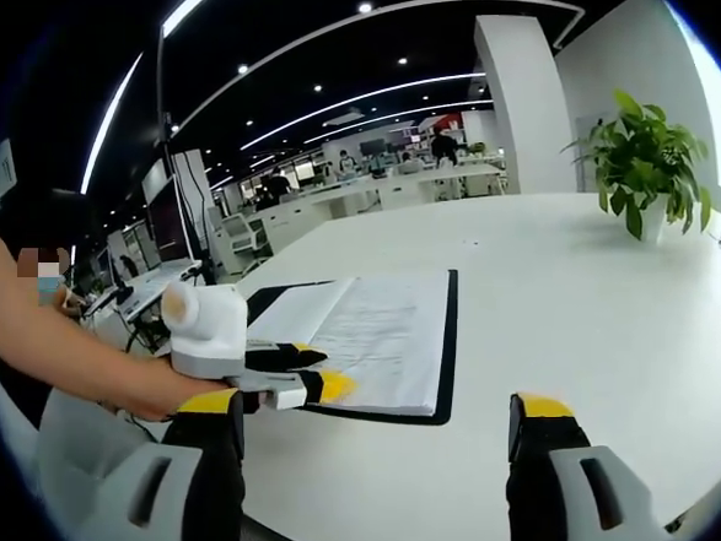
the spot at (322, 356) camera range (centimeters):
30
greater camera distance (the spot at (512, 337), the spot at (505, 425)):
spot at (512, 337)
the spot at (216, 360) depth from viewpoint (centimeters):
17
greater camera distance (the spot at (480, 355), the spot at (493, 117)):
spot at (493, 117)
